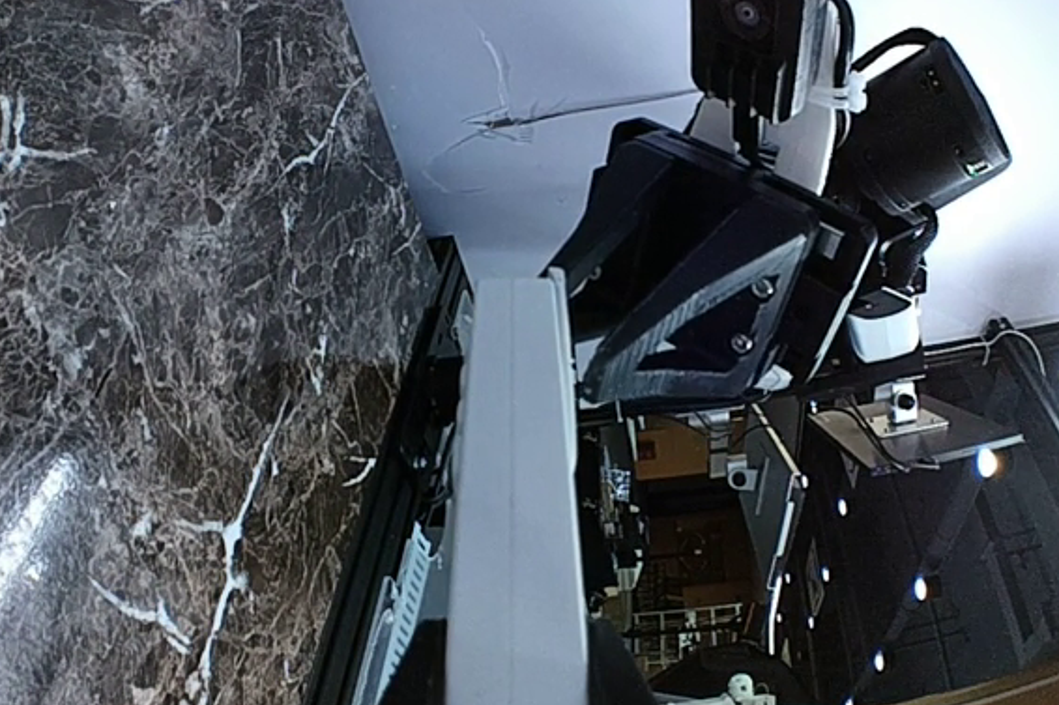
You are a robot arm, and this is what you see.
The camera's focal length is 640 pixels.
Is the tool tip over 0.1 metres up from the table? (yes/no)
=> Yes
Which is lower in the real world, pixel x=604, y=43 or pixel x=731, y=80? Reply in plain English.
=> It's pixel x=604, y=43.
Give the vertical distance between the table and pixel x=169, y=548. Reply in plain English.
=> Its height is 0.000 metres.
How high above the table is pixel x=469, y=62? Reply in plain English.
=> It's 0.078 metres up.
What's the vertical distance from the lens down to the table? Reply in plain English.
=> The camera is at 0.229 metres.
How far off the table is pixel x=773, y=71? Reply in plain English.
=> Its height is 0.272 metres.
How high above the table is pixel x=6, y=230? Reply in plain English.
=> Its height is 0.000 metres.
